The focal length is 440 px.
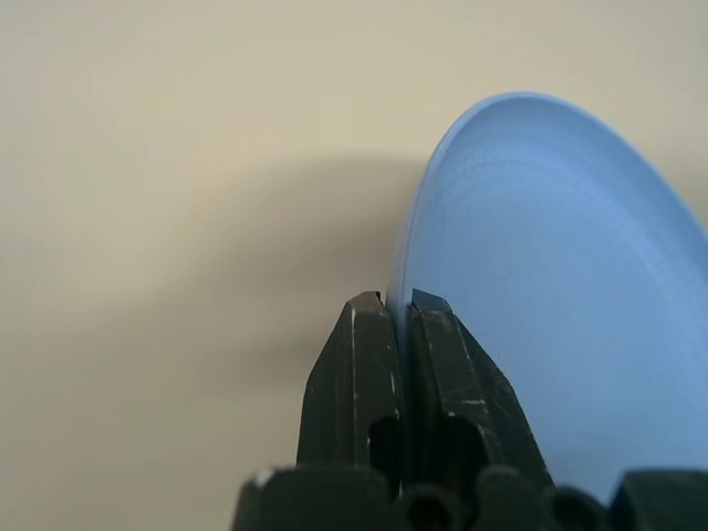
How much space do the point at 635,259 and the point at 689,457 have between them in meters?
0.082

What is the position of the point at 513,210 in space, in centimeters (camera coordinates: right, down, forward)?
(5.6, -2.0, 15.4)

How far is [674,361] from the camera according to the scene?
7.22 inches

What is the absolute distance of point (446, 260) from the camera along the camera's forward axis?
0.418ft

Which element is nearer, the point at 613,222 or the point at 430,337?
the point at 430,337

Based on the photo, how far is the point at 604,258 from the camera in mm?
181

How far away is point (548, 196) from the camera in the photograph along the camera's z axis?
167mm

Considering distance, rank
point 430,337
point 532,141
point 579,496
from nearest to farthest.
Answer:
1. point 579,496
2. point 430,337
3. point 532,141

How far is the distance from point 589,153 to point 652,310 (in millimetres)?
74

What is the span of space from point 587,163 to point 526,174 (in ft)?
0.126

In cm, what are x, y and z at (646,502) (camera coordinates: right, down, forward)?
(3.4, 2.7, 4.9)

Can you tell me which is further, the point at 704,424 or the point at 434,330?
the point at 704,424

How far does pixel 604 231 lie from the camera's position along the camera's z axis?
18.4 centimetres

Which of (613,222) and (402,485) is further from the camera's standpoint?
(613,222)

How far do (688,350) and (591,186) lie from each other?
8.3 centimetres

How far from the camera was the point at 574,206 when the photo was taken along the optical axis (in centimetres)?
17.6

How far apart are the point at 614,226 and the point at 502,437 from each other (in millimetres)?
162

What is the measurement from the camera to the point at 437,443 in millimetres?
64

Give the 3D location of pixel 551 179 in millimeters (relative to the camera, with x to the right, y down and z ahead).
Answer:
(77, -34, 170)

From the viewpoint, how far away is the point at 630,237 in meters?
0.190

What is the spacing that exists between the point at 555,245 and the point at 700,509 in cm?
12.7

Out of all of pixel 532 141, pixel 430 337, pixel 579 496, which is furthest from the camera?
pixel 532 141

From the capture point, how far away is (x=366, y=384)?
66 millimetres
